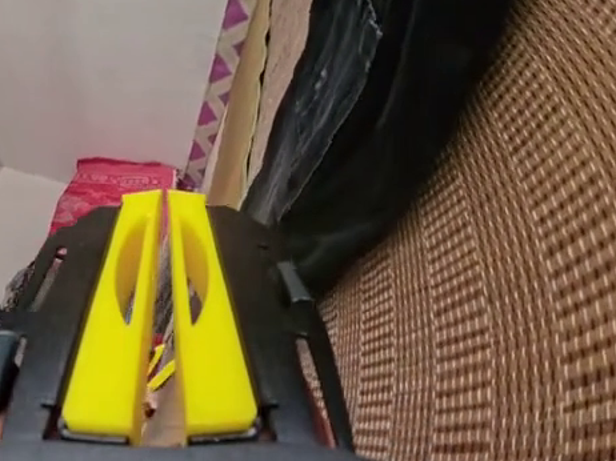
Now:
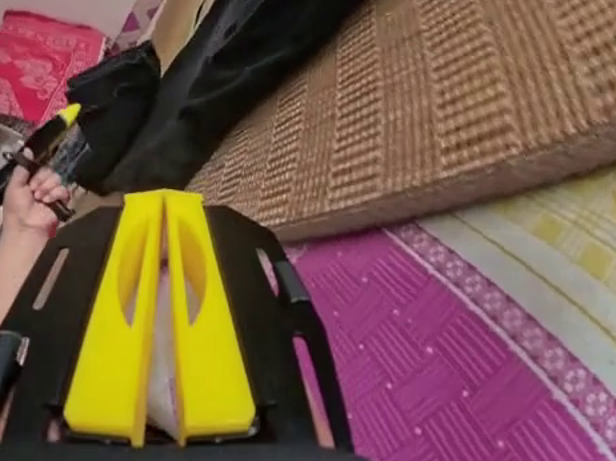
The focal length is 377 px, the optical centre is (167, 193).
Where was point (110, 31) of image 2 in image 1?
[178, 163]
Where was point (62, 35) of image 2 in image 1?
[134, 175]
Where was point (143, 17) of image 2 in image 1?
[206, 144]
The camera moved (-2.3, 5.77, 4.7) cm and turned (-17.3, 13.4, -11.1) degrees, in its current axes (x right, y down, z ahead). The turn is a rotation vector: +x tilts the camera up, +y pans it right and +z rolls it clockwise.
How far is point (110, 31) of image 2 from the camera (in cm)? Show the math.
Same point in image 1: (178, 163)
Lens distortion: too large to triangulate
Depth by eye ≈ 265.5 cm
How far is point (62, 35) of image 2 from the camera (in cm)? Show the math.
Same point in image 1: (134, 175)
Lens distortion: too large to triangulate
Depth by eye ≈ 265.4 cm
